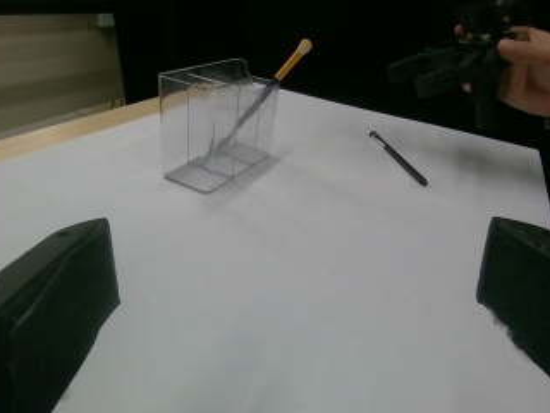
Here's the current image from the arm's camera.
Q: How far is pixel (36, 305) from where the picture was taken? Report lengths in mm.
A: 58
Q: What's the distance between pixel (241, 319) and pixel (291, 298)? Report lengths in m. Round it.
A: 0.04
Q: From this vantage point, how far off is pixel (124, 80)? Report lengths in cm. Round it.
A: 137
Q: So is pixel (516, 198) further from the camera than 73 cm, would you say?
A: no
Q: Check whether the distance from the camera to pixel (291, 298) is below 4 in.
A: no
